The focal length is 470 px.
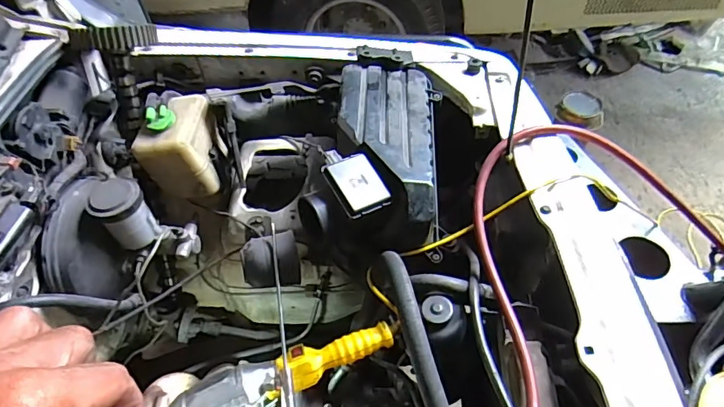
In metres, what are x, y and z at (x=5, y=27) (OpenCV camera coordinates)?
(-0.534, -0.263, 0.706)

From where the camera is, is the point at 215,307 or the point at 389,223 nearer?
the point at 389,223

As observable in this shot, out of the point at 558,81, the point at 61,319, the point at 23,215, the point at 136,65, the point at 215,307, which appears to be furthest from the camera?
the point at 558,81

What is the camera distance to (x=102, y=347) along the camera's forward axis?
826 millimetres

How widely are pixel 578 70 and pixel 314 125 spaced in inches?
88.24

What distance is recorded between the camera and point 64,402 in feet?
0.643

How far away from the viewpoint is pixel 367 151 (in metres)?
0.611

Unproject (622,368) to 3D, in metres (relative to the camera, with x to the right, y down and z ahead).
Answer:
(0.264, 0.167, 0.477)

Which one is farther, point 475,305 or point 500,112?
point 500,112

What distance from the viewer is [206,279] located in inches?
33.93

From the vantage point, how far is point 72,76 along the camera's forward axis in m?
0.709

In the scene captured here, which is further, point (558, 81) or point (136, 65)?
point (558, 81)

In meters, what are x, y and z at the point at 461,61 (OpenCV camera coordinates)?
(0.173, -0.247, 0.818)

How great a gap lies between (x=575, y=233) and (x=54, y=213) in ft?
2.290

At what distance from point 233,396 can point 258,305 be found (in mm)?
295

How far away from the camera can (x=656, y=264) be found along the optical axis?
0.881m

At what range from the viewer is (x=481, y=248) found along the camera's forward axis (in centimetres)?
62.3

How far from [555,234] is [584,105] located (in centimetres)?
168.9

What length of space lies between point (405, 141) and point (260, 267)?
0.263 meters

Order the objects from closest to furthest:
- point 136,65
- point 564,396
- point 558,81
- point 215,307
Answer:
point 564,396 < point 136,65 < point 215,307 < point 558,81

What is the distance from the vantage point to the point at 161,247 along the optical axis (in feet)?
2.370

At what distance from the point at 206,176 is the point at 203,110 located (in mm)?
99

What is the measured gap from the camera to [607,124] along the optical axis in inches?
92.47
